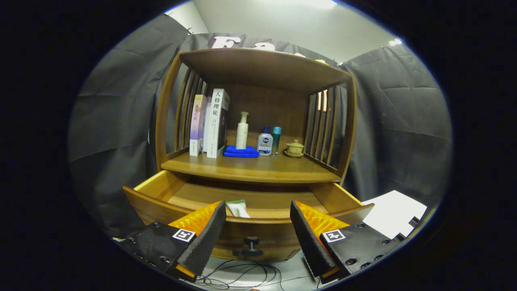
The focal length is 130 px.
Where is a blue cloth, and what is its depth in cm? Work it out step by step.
Position in the image: (248, 152)
Endpoints: (225, 150), (258, 152)
Size in the image = √((258 - 225)² + (152 - 150)²) = 33 px
Physical size ≈ 12.5 cm
Distance = focal length · physical size / size in the image = 130 · 12.5 / 33 = 49.2 cm
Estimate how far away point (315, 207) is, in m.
0.356
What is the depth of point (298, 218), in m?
0.109
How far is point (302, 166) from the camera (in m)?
0.436
